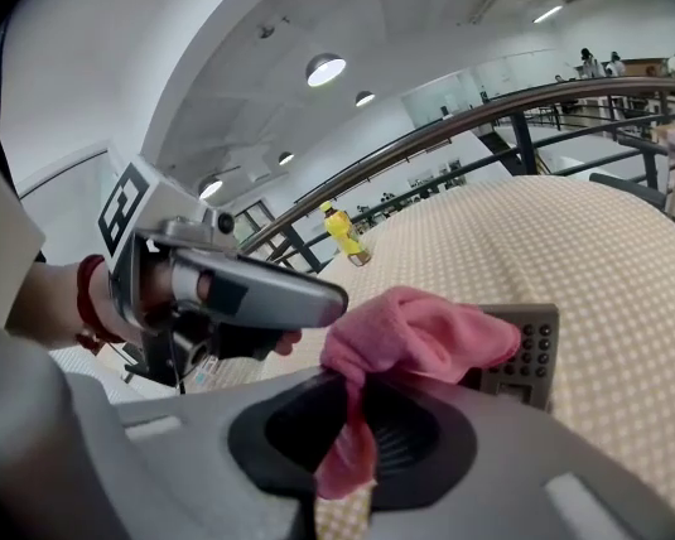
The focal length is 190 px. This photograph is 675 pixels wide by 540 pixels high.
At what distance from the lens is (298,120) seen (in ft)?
15.64

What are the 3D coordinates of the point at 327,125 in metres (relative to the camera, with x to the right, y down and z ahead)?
(-0.422, -4.495, 5.163)

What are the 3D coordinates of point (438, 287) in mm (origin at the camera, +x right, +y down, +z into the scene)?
(191, 33, 330)

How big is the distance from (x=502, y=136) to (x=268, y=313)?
24.000ft

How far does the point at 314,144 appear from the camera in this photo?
570.0 cm

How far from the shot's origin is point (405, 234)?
0.57 m

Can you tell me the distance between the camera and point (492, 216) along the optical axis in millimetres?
369

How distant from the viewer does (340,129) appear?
538.4 centimetres

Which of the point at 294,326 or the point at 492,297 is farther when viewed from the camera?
the point at 492,297

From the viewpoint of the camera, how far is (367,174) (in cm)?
89.5

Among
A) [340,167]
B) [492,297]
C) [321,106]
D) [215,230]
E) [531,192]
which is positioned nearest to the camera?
[215,230]

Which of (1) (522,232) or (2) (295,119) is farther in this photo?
(2) (295,119)

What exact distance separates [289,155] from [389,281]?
6483 mm

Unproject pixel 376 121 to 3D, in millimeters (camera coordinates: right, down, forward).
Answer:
(1135, -4802, 5164)

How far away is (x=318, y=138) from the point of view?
217.16 inches

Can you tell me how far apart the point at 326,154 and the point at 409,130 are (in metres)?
2.92

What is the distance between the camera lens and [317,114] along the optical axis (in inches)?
185.84

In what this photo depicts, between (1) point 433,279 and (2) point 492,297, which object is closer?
(2) point 492,297

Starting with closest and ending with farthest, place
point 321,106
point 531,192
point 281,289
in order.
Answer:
point 281,289 < point 531,192 < point 321,106

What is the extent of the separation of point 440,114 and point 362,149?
3040mm

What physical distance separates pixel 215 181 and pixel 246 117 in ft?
6.37

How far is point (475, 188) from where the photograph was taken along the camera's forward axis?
20.63 inches

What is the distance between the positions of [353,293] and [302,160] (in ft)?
22.65
